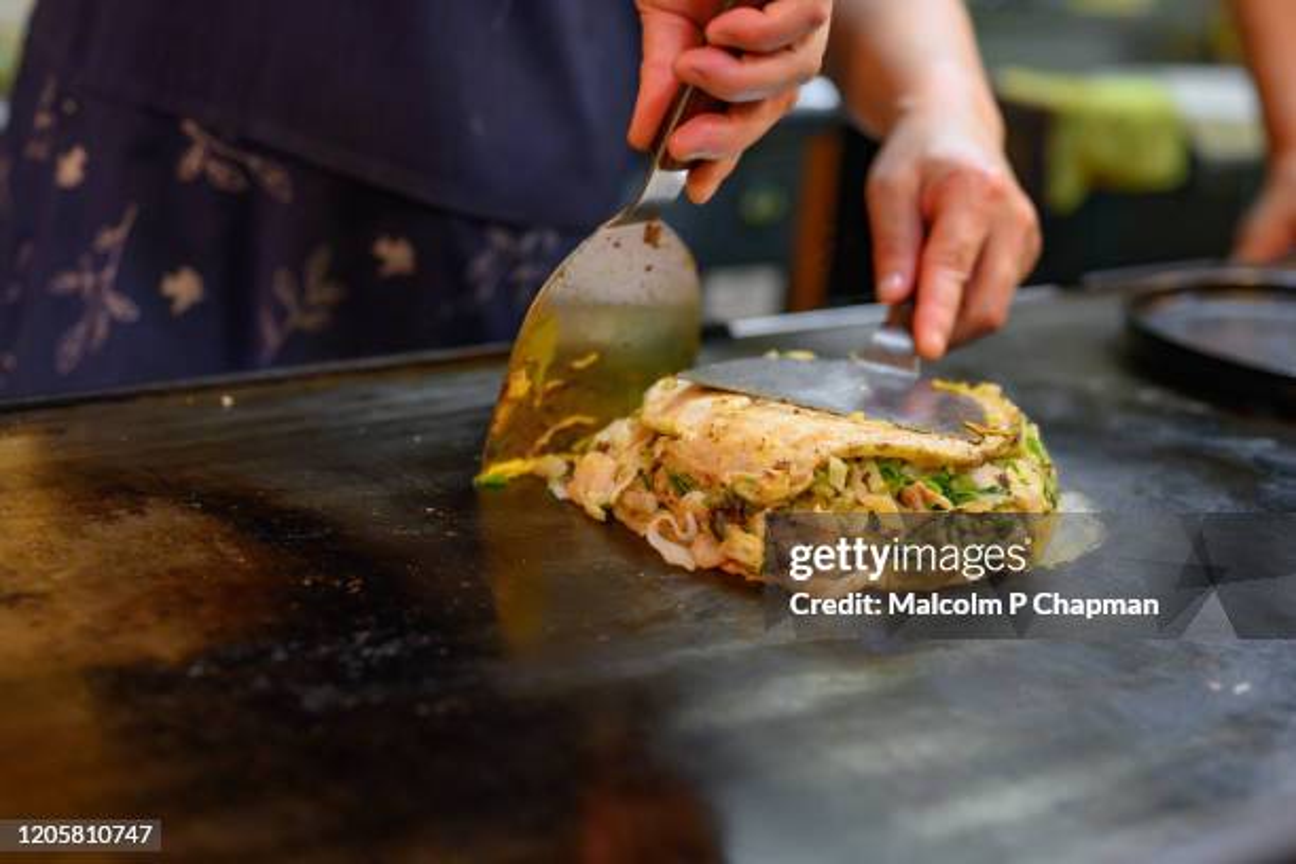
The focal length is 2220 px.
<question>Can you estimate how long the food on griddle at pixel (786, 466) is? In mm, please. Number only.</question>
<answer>193</answer>
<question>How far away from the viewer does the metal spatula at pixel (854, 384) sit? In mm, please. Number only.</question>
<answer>798</answer>
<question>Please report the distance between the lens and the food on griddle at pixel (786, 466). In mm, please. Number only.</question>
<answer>738</answer>
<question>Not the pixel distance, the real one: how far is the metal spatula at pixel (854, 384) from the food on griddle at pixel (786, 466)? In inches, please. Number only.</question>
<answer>2.8</answer>
